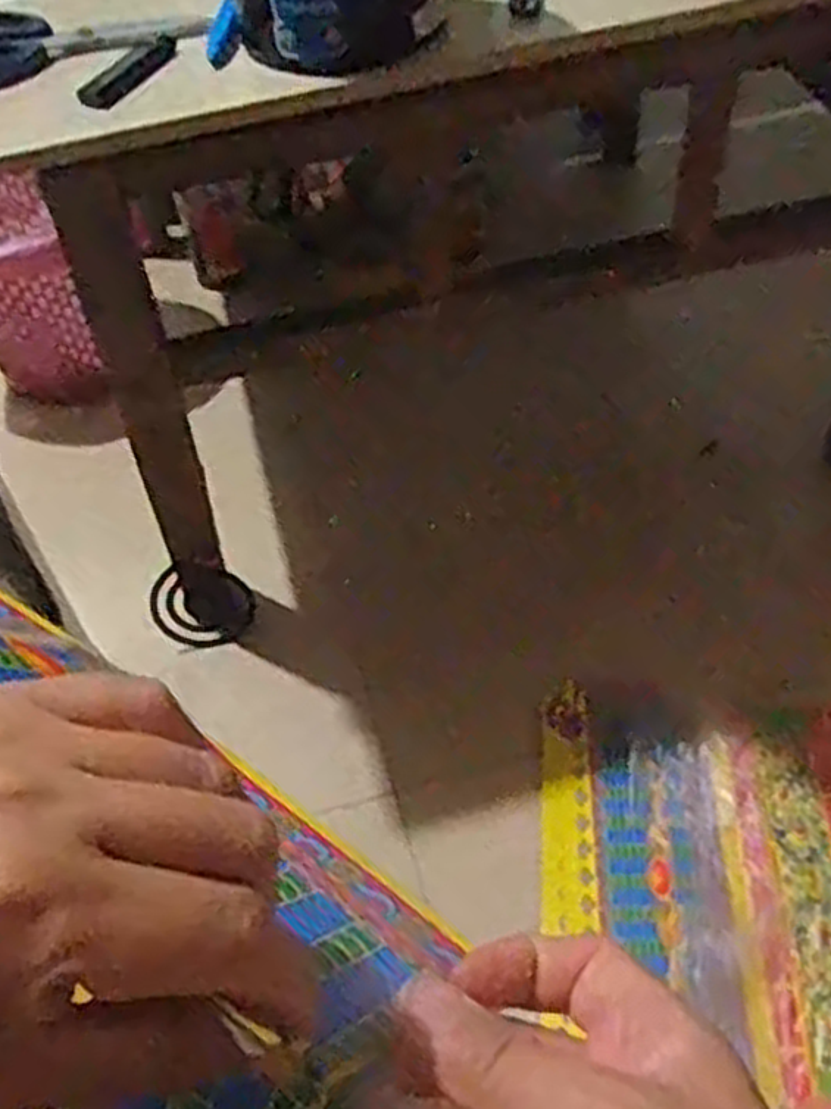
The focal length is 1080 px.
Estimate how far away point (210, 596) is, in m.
1.013
